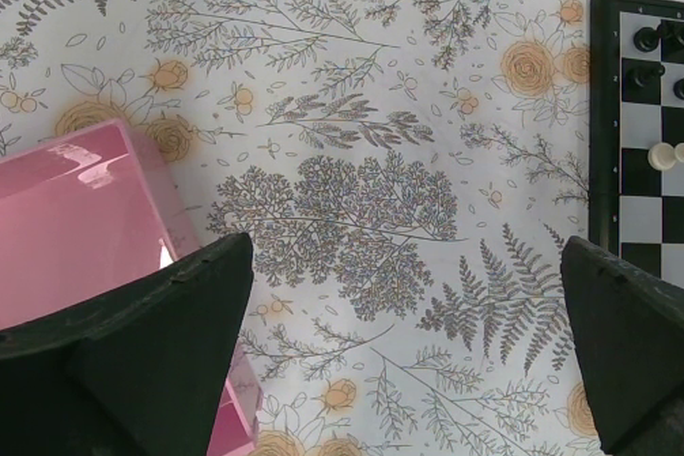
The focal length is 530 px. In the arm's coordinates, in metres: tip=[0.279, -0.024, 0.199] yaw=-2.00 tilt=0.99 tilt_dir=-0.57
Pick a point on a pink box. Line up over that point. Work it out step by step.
Pink box: at (68, 242)
Spot straight below the gripper: (341, 240)
Gap right in the picture ≈ -0.155 m
Gap up in the picture ≈ -0.003 m
Picture right, in the arm's axes = (cos(yaw), sin(yaw)) = (cos(-2.00), sin(-2.00)) = (-0.416, -0.909)
Picture up, in the arm's axes = (-sin(yaw), cos(yaw)) = (0.909, -0.416)
Move = gap right × picture right + gap up × picture up = -0.155 × (-0.416, -0.909) + (-0.003) × (0.909, -0.416) = (0.062, 0.142) m
Goal = tip + move = (0.279, -0.024) + (0.062, 0.142) = (0.341, 0.118) m
Length of the move = √(0.062² + 0.142²) = 0.155 m
Lined up already (within 0.02 m)? 0.155 ≥ 0.02, so no
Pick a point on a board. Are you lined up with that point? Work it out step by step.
Board: at (601, 120)
Spot straight below the gripper: (341, 240)
Gap right in the picture ≈ 0.174 m
Gap up in the picture ≈ 0.083 m
Picture right, in the arm's axes = (cos(yaw), sin(yaw)) = (cos(-2.00), sin(-2.00)) = (-0.416, -0.909)
Picture up, in the arm's axes = (-sin(yaw), cos(yaw)) = (0.909, -0.416)
Move = gap right × picture right + gap up × picture up = 0.174 × (-0.416, -0.909) + 0.083 × (0.909, -0.416) = (0.003, -0.193) m
Goal = tip + move = (0.279, -0.024) + (0.003, -0.193) = (0.282, -0.217) m
Length of the move = √(0.003² + (-0.193)²) = 0.193 m
Lined up (within 0.02 m)? 0.193 ≥ 0.02, so no
